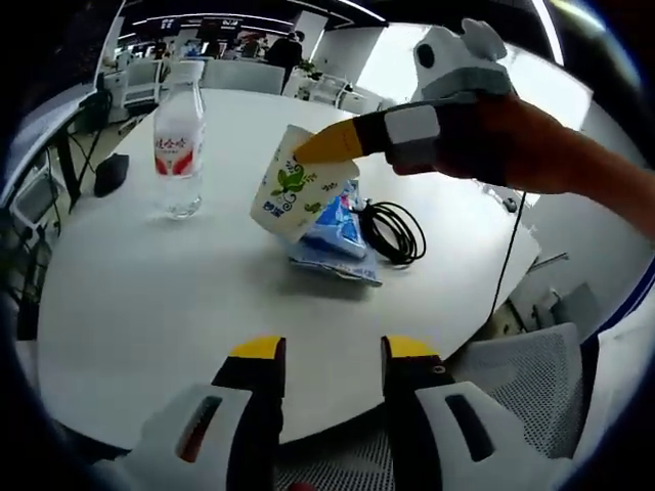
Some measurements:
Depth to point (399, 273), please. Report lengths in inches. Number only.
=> 11.2
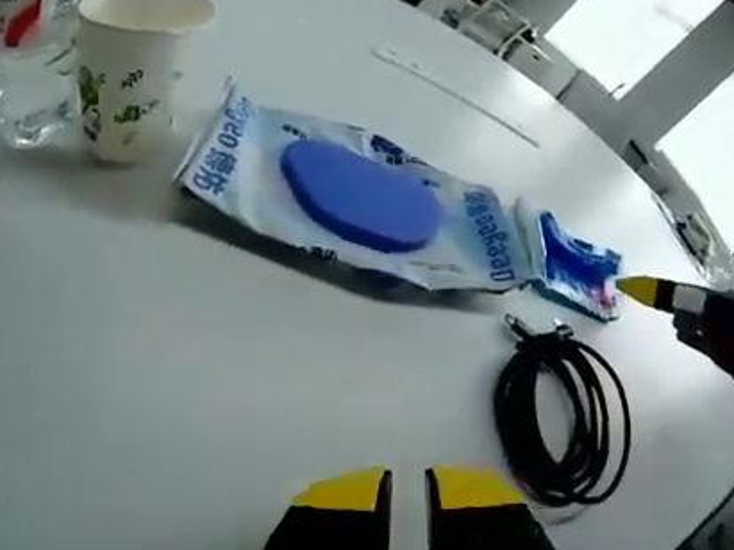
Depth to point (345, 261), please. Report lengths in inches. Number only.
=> 7.1
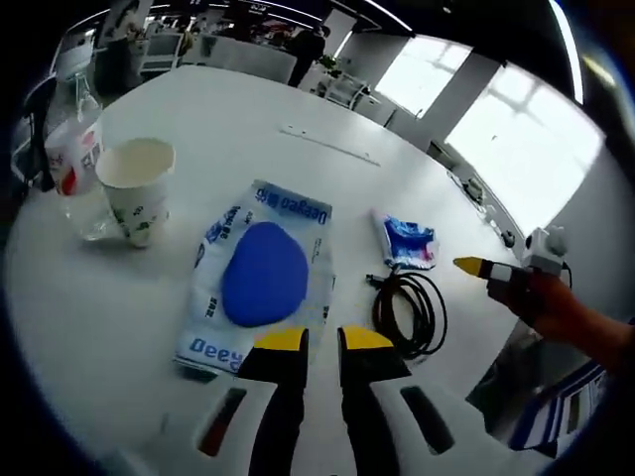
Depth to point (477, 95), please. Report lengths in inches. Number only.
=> 69.8
